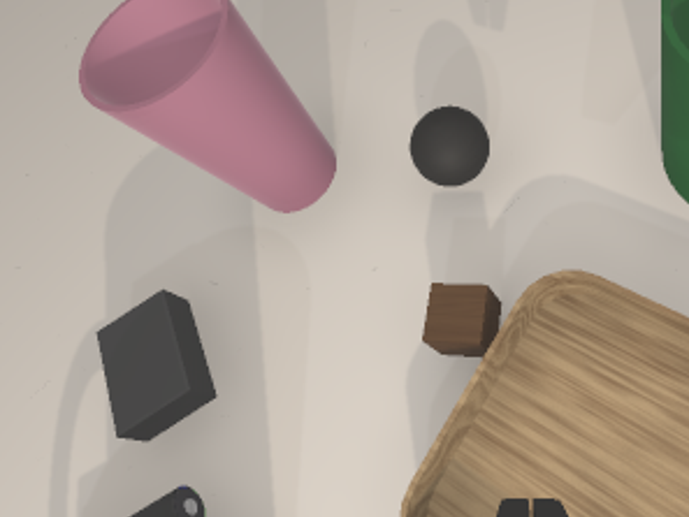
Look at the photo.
Judging by eye, the cube @ (x=462, y=318) is 249 mm from the camera.
In terms of distance to the camera, between the block @ (x=154, y=367) and the cup @ (x=216, y=100) the larger belongs to the block.
The cup @ (x=216, y=100) and the block @ (x=154, y=367) sit about 137 mm from each other.
Comparing the ball @ (x=448, y=147) with the tray @ (x=664, y=497), the nearer to the camera is the tray.
As the crow flies, the spot at pixel (x=214, y=504) to the cube @ (x=462, y=318) is 148 mm.
The spot at pixel (x=165, y=12) lies at roughly 293 mm from the camera.
